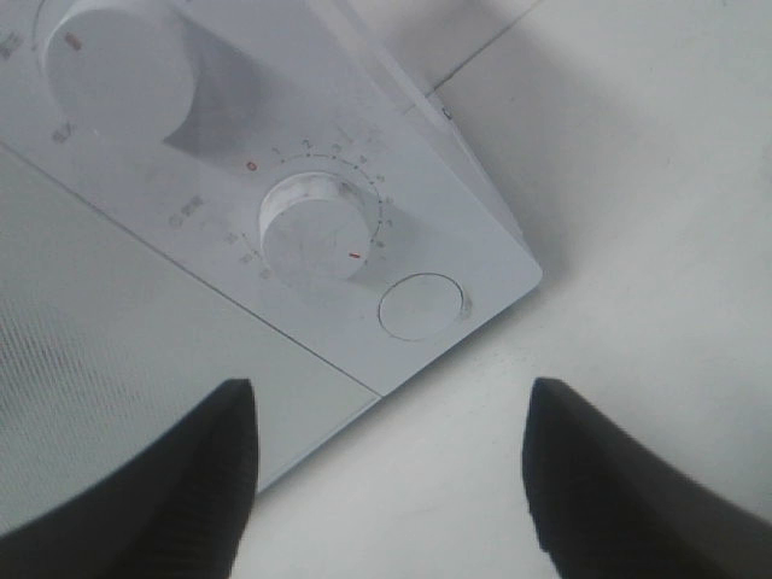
Operator: Given the gripper's current pointing direction, how far ahead of the fingertips is the round button? Roughly is fine. Tell me briefly.
Robot: Roughly 0.12m ahead of the tips.
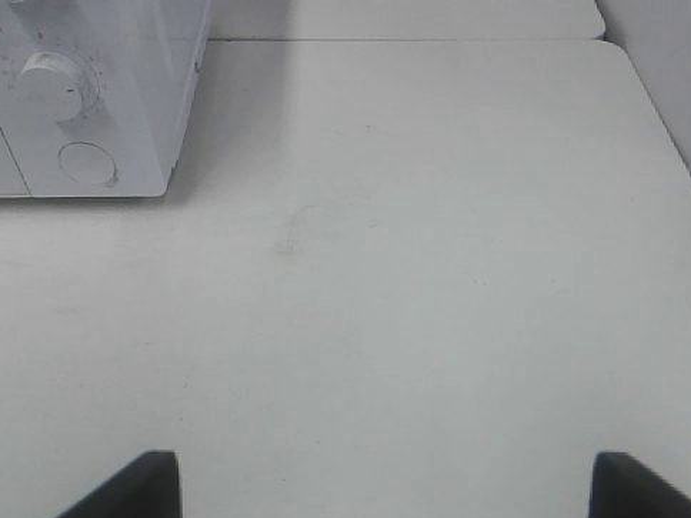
Operator: Given the gripper's current pointing direction, how far ahead of the fingertips is the microwave at <76, 86>? Roughly is fine. Tell me briefly.
Robot: Roughly 0.34m ahead of the tips.
